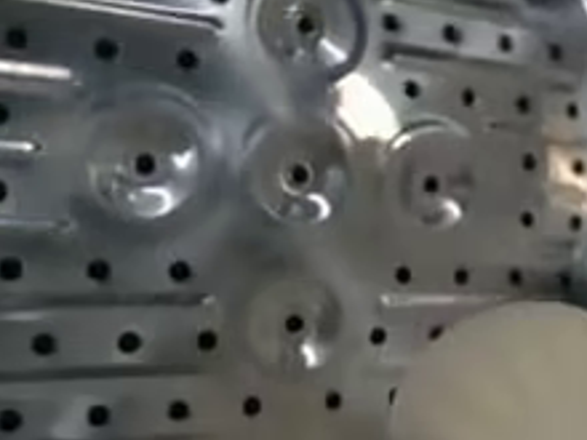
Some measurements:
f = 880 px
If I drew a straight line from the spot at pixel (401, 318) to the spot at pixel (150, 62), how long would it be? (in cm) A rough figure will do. 12
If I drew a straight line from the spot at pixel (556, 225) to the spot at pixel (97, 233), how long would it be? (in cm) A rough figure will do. 17
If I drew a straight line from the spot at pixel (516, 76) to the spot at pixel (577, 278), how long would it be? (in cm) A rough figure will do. 9
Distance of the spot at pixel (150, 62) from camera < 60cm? yes
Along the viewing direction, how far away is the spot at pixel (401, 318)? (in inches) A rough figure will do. 13
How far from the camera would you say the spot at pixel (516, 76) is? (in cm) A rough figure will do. 35
